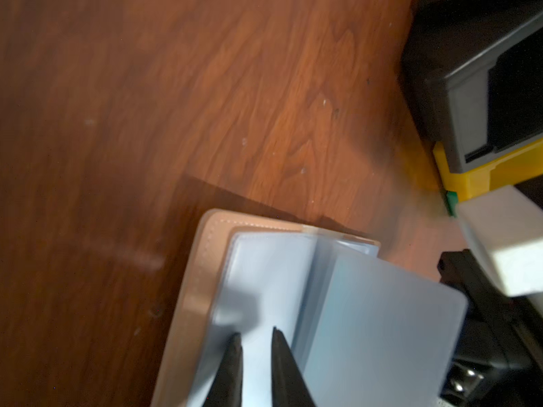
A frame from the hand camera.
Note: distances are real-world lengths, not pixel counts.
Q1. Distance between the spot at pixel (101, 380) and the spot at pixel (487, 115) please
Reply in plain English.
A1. The real-world distance between the spot at pixel (101, 380) and the spot at pixel (487, 115) is approximately 24.6 centimeters.

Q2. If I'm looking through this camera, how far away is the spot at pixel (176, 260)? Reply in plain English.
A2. The spot at pixel (176, 260) lies at roughly 7.8 centimeters from the camera.

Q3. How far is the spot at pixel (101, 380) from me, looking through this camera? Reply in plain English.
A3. The distance from the camera to the spot at pixel (101, 380) is 6.8 centimeters.

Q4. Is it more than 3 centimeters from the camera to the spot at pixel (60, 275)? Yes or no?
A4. Yes.

